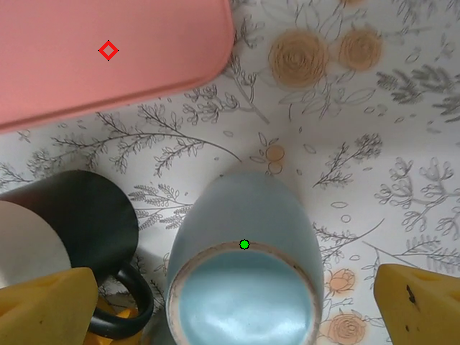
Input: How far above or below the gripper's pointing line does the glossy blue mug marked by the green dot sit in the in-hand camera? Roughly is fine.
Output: up: 6mm
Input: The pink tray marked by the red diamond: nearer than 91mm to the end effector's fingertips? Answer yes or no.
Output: no
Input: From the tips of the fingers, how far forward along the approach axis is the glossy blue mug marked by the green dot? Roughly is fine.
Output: 10mm
